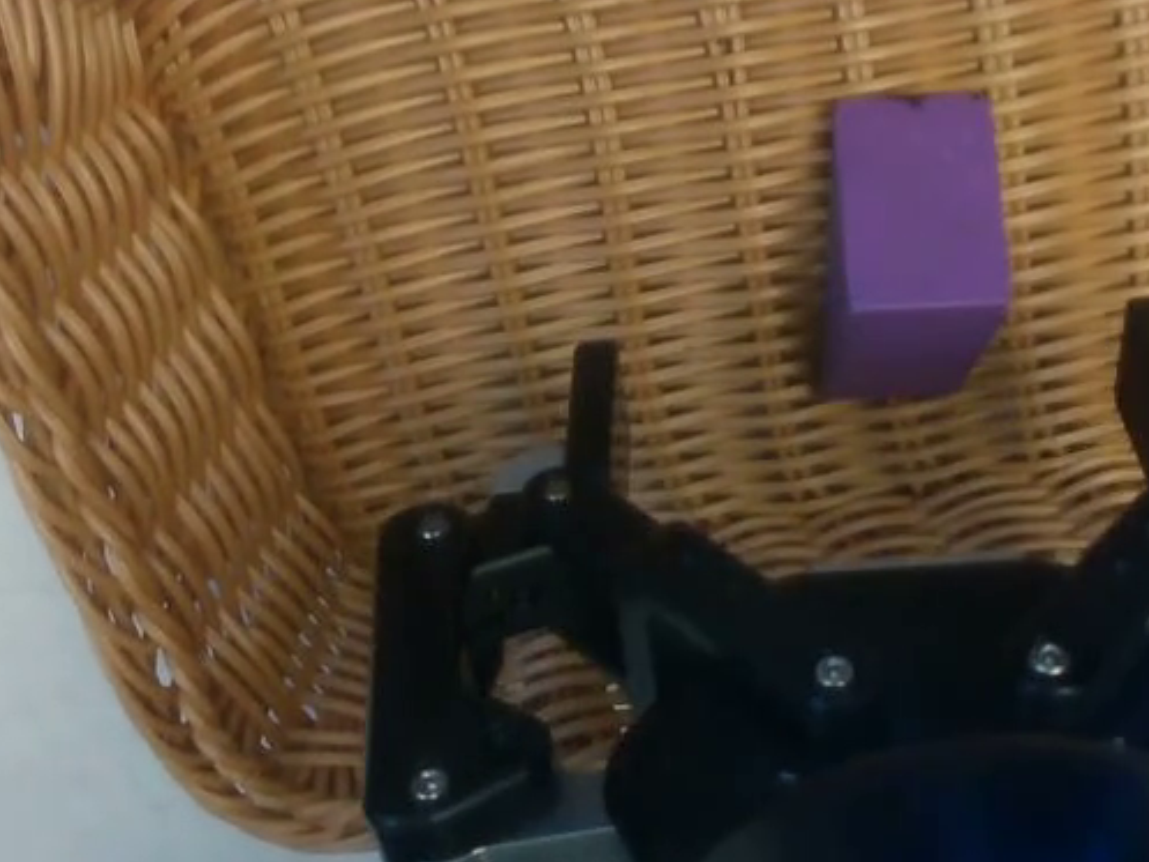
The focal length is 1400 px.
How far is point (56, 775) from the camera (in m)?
0.345
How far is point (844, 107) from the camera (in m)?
0.265
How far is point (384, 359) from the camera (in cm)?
29.0
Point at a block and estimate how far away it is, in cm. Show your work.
Pixel: (921, 257)
Endpoints: (914, 100), (914, 396)
Size in the image = 396 - 100 = 296 px
Real size ≈ 5.8 cm
Distance = focal length × real size / size in the image = 1400 × 5.8 / 296 = 27.4 cm
